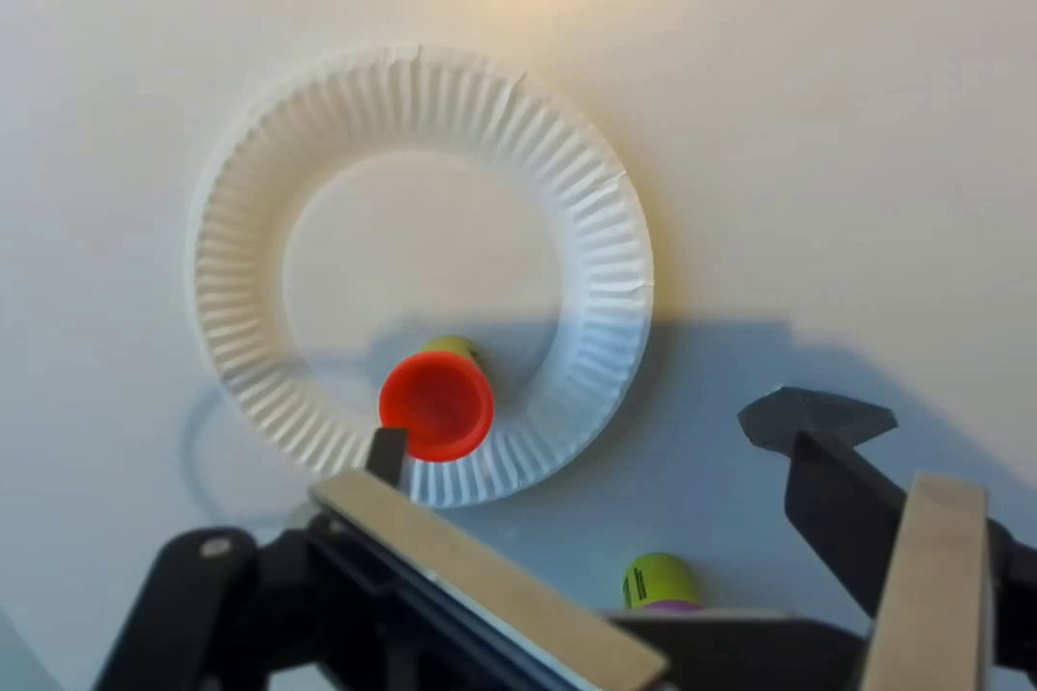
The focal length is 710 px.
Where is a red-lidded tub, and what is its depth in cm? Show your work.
Pixel: (436, 406)
Endpoints: (382, 424), (489, 383)
Size in the image = √((489 − 382)² + (424 − 383)²) = 115 px
Physical size ≈ 5.1 cm
Distance = focal length × physical size ÷ size in the image = 710 × 5.1 ÷ 115 = 31.5 cm
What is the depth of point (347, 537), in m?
0.11
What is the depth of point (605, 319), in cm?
33.8
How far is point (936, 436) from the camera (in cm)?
34.9
